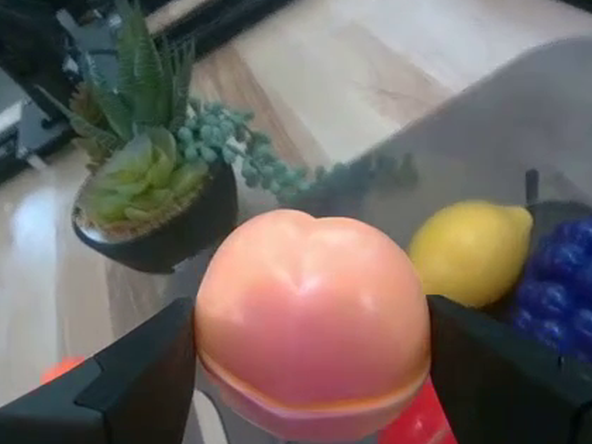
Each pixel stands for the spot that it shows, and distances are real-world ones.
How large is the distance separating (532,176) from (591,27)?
0.140 meters

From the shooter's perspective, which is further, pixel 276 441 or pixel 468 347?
pixel 276 441

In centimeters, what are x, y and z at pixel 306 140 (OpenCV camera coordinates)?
(0.7, -5.7, 32.6)

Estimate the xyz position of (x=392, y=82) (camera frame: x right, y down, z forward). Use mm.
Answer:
(67, -98, 330)

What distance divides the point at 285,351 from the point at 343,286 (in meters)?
0.016

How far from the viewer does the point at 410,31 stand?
357 millimetres

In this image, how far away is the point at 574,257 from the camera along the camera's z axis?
0.162m

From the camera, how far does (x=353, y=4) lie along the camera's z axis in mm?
414

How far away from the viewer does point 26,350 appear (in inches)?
11.81

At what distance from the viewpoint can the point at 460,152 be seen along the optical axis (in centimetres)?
19.9

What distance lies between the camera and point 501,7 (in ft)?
1.101

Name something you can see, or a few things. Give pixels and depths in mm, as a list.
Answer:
- lemon (470, 251): 183 mm

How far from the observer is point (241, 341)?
87 millimetres

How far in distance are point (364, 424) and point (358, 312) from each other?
24 millimetres

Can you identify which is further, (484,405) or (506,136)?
(506,136)

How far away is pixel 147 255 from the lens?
0.250 metres

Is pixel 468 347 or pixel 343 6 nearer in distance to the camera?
pixel 468 347

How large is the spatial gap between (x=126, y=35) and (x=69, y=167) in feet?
0.725
